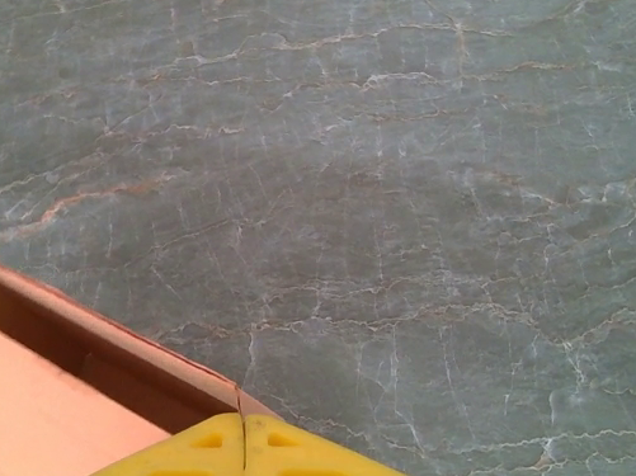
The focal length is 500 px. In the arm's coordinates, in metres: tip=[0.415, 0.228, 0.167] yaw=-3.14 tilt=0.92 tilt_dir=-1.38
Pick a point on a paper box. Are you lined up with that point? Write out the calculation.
Paper box: pixel (34, 390)
Where the gripper would land if it went straight down: (327, 467)
Gap right in the image ~ -0.075 m
Gap up in the image ~ 0.019 m
Image right, in the arm's axes = (cos(yaw), sin(yaw)) = (cos(-3.14), sin(-3.14)) = (-1.000, -0.002)
Image up, in the arm's axes = (-sin(yaw), cos(yaw)) = (0.002, -1.000)
Move = gap right * image right + gap up * image up = -0.075 * (-1.000, -0.002) + 0.019 * (0.002, -1.000) = (0.075, -0.019) m
Goal = tip + move = (0.415, 0.228) + (0.075, -0.019) = (0.490, 0.209) m
Distance to move = sqrt(0.075**2 + (-0.019)**2) = 0.077 m
Lined up (within 0.02 m)? 0.077 >= 0.02, so no
